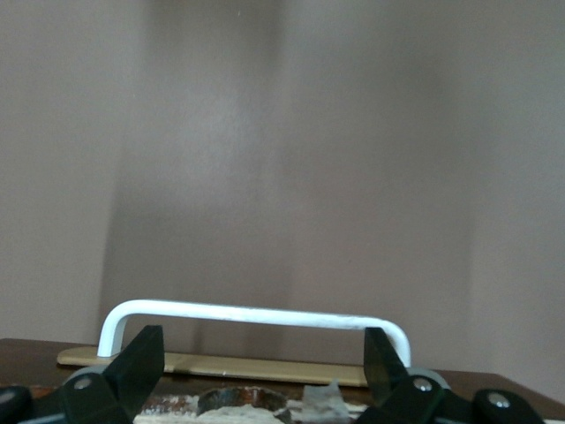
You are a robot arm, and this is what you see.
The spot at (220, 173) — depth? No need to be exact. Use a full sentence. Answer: The distance from the camera to the spot at (220, 173) is 327 mm.
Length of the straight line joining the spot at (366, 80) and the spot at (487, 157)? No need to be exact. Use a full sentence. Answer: The distance from the spot at (366, 80) to the spot at (487, 157) is 143 mm.
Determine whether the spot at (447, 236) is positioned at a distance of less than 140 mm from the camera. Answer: No
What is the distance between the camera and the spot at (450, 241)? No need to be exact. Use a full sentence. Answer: Along the camera's viewing axis, the spot at (450, 241) is 332 mm out.
